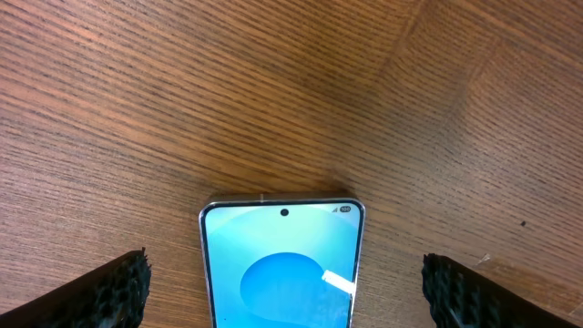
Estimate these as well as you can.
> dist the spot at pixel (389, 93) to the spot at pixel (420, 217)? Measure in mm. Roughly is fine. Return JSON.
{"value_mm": 64}
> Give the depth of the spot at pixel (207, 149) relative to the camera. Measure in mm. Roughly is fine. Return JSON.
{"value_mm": 118}
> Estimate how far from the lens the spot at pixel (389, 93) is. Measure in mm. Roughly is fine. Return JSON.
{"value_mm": 120}
